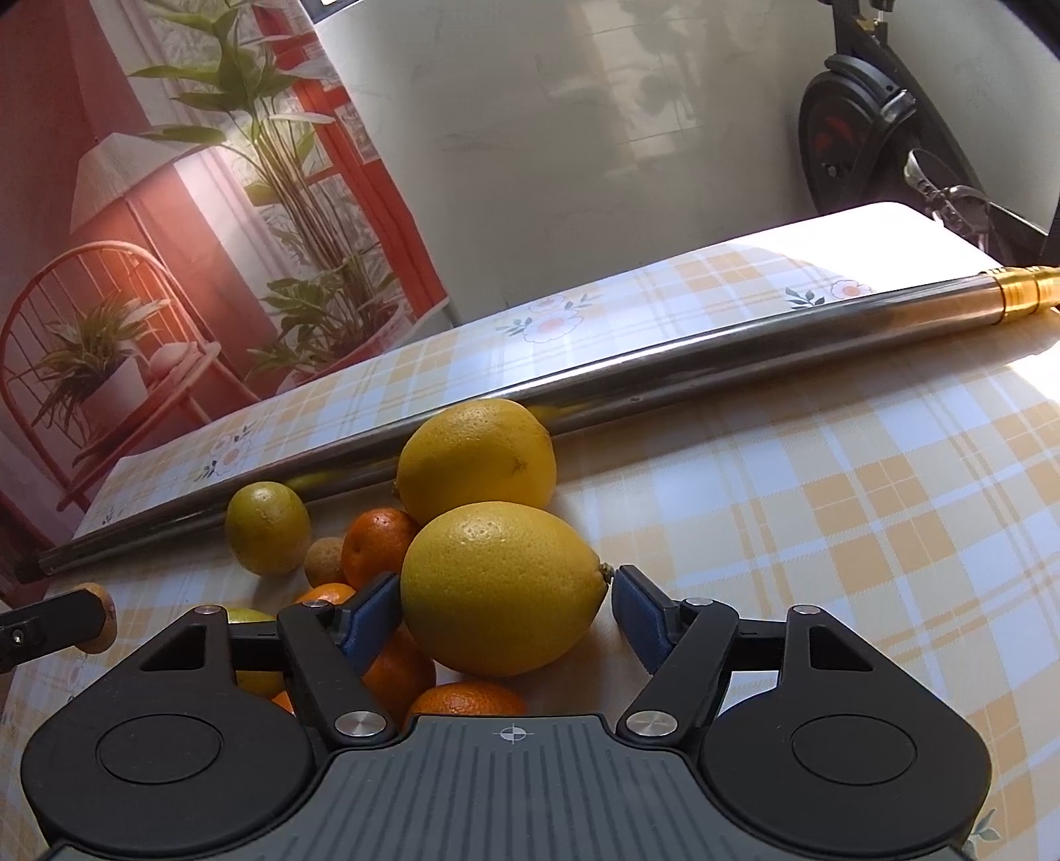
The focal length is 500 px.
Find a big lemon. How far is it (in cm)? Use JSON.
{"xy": [502, 587], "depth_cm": 11.5}
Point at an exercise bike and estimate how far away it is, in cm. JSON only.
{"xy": [874, 138], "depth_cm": 56.6}
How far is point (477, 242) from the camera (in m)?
1.22
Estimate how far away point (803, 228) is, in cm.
29.8
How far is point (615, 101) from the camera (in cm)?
94.8
